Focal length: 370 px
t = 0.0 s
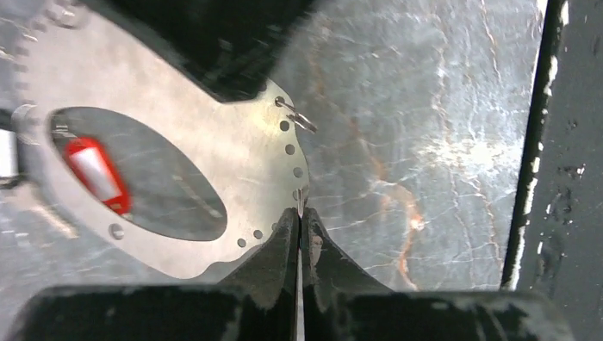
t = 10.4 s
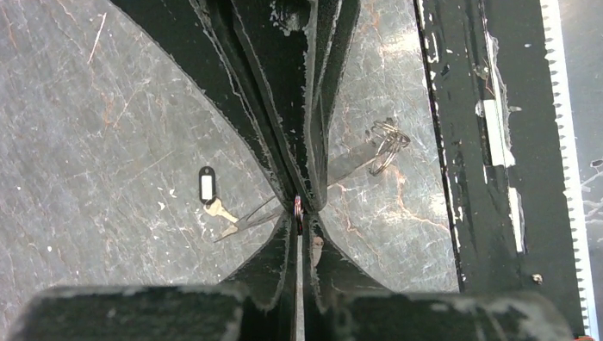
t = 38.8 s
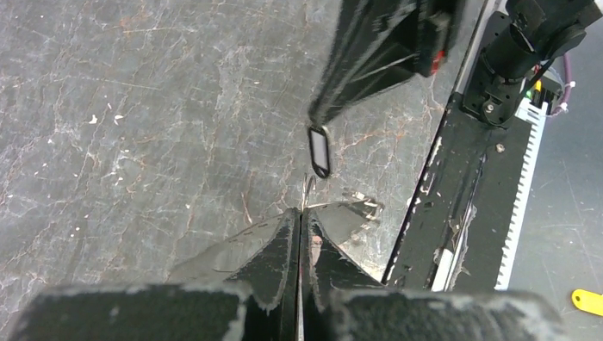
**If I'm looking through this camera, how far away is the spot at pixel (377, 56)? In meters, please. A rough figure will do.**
Approx. 0.24m

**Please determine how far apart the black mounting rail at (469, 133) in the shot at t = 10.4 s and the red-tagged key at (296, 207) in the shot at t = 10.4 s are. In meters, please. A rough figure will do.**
Approx. 0.32m

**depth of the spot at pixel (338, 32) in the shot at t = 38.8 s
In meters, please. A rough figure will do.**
Approx. 0.23m

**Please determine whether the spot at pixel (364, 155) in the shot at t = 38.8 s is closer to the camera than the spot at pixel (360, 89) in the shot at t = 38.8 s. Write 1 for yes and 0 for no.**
0

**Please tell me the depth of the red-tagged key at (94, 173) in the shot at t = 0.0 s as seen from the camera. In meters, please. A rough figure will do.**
Approx. 0.21m

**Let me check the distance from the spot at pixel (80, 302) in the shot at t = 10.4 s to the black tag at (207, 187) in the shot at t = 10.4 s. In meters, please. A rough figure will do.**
Approx. 0.45m

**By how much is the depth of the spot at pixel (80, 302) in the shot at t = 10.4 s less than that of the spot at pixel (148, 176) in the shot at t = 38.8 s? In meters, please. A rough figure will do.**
0.35m

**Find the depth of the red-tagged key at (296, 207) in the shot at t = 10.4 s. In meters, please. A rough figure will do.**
Approx. 0.13m

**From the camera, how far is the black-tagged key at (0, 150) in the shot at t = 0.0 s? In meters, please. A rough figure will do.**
Approx. 0.22m

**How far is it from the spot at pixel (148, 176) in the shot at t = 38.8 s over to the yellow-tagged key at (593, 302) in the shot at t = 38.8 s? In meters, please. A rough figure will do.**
Approx. 0.50m

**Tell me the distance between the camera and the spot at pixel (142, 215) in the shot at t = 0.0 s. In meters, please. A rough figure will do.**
Approx. 0.22m

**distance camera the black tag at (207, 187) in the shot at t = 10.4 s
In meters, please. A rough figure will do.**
Approx. 0.47m

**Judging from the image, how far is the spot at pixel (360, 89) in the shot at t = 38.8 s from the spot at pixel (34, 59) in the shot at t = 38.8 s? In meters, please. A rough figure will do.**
Approx. 0.38m

